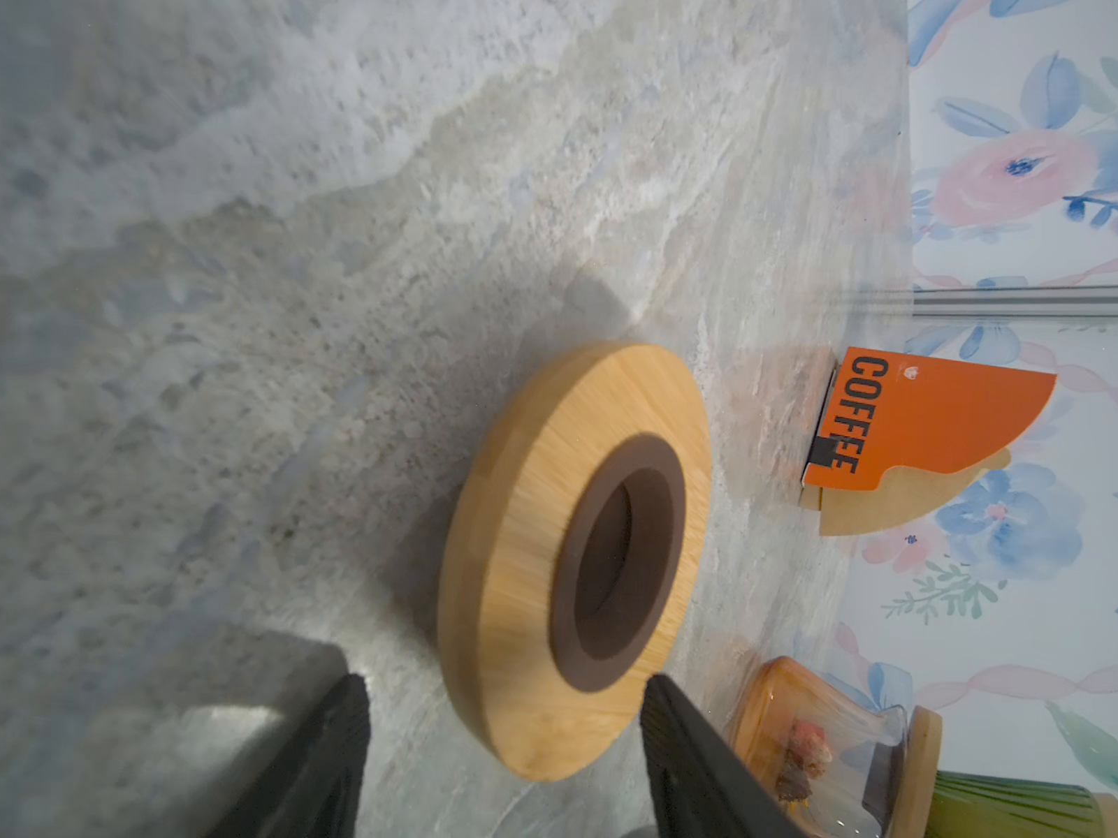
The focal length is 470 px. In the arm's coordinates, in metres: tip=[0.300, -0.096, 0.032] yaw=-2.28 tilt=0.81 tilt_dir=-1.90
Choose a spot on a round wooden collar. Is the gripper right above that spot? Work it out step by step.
Round wooden collar: at (574, 545)
Going straight down, the gripper lands at: (505, 700)
Error right in the image ≈ 0.018 m
Error up in the image ≈ 0.027 m
Image right, in the arm's axes = (cos(yaw), sin(yaw)) = (cos(-2.28), sin(-2.28)) = (-0.651, -0.759)
Image up, in the arm's axes = (-sin(yaw), cos(yaw)) = (0.759, -0.651)
Move = error right * image right + error up * image up = 0.018 * (-0.651, -0.759) + 0.027 * (0.759, -0.651) = (0.009, -0.031) m
Goal = tip + move = (0.300, -0.096) + (0.009, -0.031) = (0.309, -0.127) m
Length of the move = sqrt(0.009^2 + (-0.031)^2) = 0.032 m
Lined up (within 0.02 m)? 0.032 >= 0.02, so no
